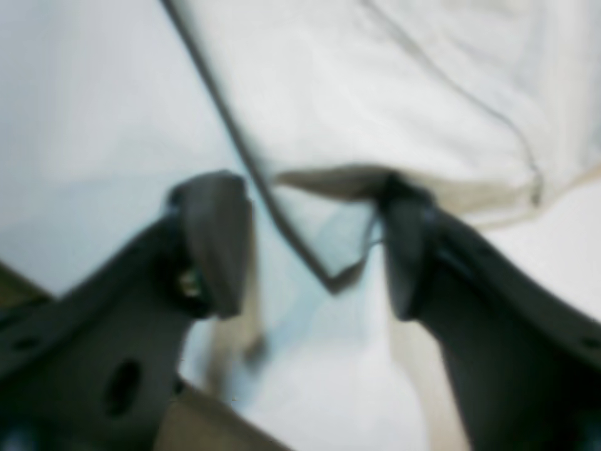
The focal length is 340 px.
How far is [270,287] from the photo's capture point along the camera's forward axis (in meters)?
0.13

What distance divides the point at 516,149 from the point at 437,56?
4.7 centimetres

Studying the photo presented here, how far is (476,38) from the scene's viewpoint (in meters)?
0.13

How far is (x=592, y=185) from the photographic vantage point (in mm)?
131

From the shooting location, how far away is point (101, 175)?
13.7 centimetres

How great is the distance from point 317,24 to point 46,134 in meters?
0.11

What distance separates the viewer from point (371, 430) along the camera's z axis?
0.14 metres

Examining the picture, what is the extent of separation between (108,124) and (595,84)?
0.623 ft

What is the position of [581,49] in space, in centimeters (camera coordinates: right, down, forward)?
(10.9, -6.9, 12.8)

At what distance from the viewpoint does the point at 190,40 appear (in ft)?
0.43

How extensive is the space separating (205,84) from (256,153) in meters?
0.03

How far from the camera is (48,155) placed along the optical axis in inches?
5.38

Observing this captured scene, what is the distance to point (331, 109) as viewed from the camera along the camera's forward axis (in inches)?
5.08

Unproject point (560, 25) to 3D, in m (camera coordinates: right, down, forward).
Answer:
(0.100, -0.077, 0.127)

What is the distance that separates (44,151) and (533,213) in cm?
19.3

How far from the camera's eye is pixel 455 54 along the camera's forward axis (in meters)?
0.13

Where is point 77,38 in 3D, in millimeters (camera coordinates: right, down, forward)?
(-86, -72, 135)
